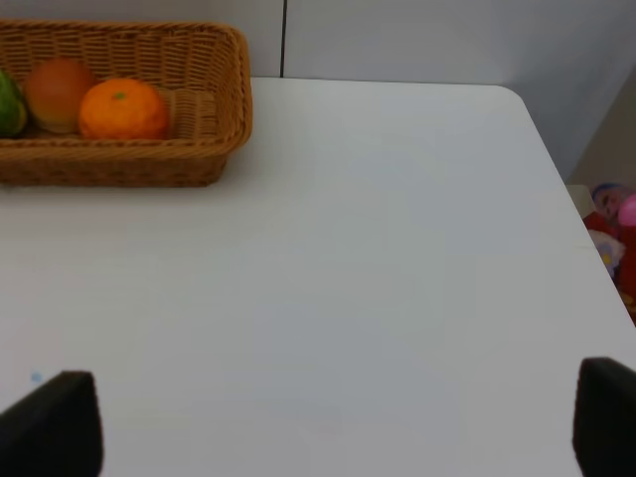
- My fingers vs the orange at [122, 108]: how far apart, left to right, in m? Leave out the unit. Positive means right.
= -0.164
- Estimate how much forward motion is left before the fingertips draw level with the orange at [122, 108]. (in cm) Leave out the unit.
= 40.6
